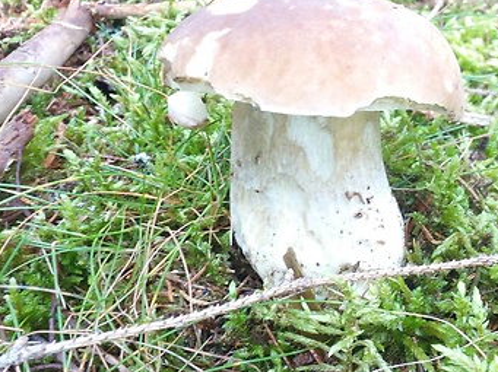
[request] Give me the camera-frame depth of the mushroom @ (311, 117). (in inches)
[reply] Around 11.3 in
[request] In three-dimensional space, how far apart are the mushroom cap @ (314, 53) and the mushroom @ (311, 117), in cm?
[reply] Around 3.8 cm
